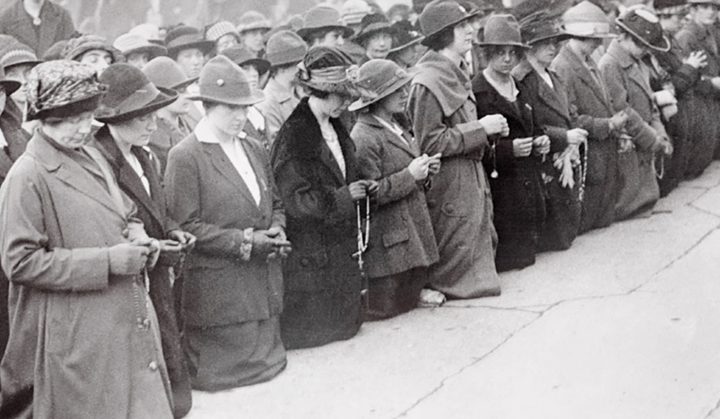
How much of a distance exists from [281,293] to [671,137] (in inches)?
233

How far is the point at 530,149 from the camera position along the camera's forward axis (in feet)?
26.6

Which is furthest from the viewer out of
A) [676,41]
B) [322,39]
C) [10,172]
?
[676,41]

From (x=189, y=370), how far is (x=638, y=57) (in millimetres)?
5470

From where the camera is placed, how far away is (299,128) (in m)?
6.61

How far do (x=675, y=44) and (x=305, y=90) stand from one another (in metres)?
5.60

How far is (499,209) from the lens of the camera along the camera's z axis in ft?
27.2

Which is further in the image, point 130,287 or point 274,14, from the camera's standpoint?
point 274,14

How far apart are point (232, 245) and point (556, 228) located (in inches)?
142

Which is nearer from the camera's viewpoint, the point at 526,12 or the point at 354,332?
the point at 354,332

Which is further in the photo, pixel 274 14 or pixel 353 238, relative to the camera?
pixel 274 14

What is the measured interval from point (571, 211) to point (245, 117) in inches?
139

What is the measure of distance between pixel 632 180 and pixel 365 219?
3577 mm

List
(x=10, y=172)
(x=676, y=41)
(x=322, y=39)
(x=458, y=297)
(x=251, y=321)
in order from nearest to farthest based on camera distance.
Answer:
(x=10, y=172)
(x=251, y=321)
(x=458, y=297)
(x=322, y=39)
(x=676, y=41)

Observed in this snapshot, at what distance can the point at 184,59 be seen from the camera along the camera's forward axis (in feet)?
28.2

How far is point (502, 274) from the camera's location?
8.30 meters

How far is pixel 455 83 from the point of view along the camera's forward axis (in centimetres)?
773

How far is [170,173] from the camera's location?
6.08 metres

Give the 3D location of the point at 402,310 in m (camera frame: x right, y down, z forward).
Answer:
(0.29, 0.68, 7.44)

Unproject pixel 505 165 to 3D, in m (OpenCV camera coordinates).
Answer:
(1.08, -0.33, 8.18)

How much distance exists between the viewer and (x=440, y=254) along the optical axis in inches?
305

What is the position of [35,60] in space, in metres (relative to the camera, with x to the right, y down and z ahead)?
(-2.10, -0.97, 7.27)

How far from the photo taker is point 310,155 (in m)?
6.63
